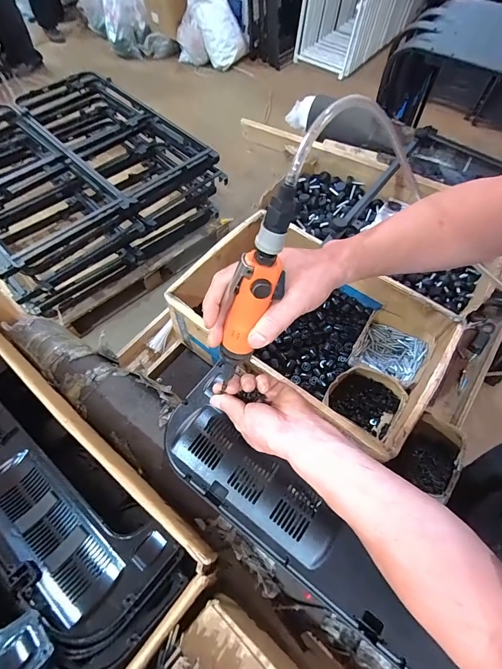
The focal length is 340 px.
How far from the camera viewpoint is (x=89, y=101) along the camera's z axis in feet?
6.575

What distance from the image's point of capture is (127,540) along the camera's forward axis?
47.0 cm

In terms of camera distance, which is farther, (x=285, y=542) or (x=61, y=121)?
(x=61, y=121)

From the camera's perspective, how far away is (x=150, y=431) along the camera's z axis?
0.545 m

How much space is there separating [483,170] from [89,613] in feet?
3.870

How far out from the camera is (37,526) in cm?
47.6

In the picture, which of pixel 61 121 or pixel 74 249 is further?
pixel 61 121

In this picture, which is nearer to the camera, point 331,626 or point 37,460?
point 331,626

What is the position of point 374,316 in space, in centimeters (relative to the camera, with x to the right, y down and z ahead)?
(29.4, -4.3, 81.5)

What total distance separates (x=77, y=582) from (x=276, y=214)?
51.2 centimetres

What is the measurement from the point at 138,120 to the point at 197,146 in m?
0.434

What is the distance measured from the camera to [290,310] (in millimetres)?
342

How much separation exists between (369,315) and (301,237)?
24.2cm

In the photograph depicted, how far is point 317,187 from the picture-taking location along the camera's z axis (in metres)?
0.996

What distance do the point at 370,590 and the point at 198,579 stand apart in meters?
0.211

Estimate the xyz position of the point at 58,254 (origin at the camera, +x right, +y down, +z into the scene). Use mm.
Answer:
(-779, -322, 1391)

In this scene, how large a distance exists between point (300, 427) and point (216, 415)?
0.515ft

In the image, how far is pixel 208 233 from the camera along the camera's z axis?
1798 millimetres

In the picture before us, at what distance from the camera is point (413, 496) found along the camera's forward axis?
36.2cm

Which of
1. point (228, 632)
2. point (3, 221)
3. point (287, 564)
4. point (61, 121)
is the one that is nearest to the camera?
point (228, 632)

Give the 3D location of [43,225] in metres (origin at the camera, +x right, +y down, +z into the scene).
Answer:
(-1.053, -0.553, 1.738)

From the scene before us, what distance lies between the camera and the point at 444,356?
63.3 centimetres

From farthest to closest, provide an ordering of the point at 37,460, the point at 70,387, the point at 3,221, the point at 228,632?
the point at 3,221
the point at 70,387
the point at 37,460
the point at 228,632
